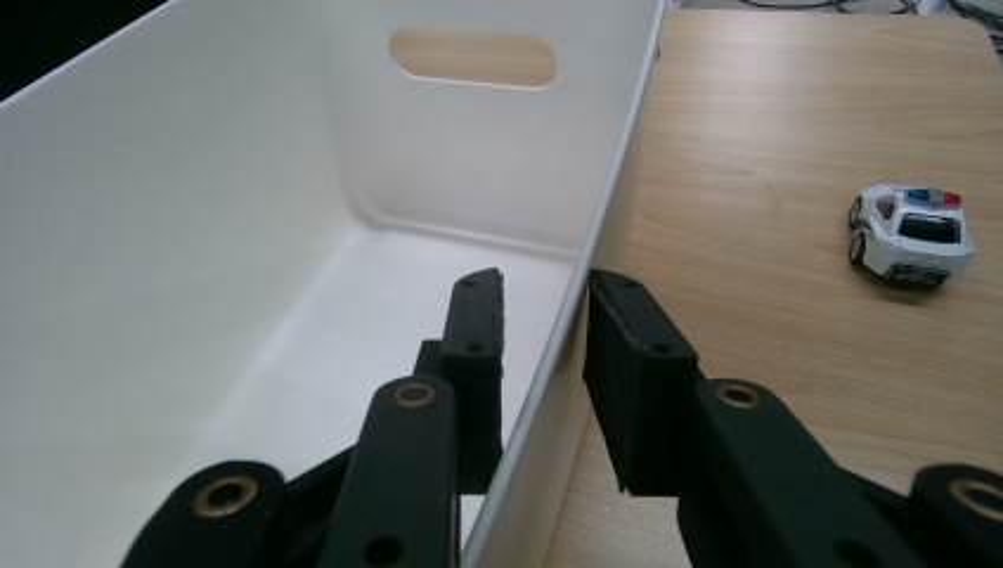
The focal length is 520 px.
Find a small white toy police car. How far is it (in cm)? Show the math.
Location: (909, 242)
Edges: (904, 282), (917, 188)
Span in the image = √((917 - 904)² + (282 - 188)²) = 95 px
Physical span ≈ 4.4 cm
Depth = focal length · physical span / span in the image = 520 · 4.4 / 95 = 24.1 cm
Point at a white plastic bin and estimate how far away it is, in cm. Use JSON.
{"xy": [263, 188], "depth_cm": 24.9}
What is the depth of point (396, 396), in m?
0.069
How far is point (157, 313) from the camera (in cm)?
20.8
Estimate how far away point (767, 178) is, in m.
0.307
